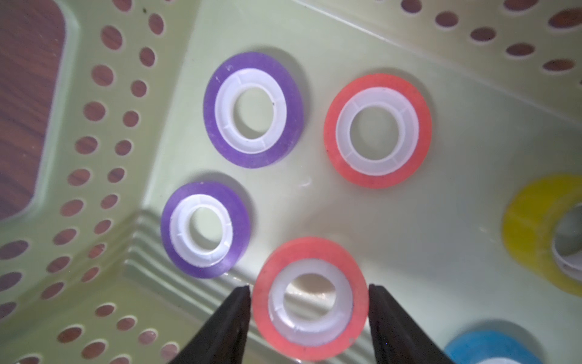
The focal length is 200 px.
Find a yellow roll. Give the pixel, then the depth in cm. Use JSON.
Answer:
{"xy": [529, 220], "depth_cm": 9.6}

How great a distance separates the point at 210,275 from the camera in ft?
0.411

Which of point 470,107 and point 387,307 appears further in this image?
point 470,107

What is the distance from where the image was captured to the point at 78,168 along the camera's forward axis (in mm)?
94

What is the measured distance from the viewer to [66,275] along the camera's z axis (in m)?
0.108

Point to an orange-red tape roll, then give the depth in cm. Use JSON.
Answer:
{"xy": [315, 249], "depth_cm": 9.2}

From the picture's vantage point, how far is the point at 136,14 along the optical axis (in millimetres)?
91

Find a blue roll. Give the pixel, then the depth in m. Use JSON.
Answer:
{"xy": [485, 343], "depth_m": 0.112}

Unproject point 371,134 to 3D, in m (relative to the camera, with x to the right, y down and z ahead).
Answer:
(0.040, -0.025, 0.113)

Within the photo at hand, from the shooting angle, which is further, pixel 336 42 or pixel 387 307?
pixel 336 42

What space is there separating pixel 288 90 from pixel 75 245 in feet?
0.444

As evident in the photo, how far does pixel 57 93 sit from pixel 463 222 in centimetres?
19.5

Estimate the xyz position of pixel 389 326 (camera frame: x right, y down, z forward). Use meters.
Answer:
(0.032, 0.048, 0.073)

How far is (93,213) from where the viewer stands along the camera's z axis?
0.354 feet

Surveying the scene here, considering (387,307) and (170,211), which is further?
(170,211)

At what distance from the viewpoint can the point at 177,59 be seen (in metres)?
0.117

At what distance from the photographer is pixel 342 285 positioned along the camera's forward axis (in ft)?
0.299

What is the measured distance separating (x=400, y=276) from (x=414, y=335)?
0.058 m

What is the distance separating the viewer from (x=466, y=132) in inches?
4.24
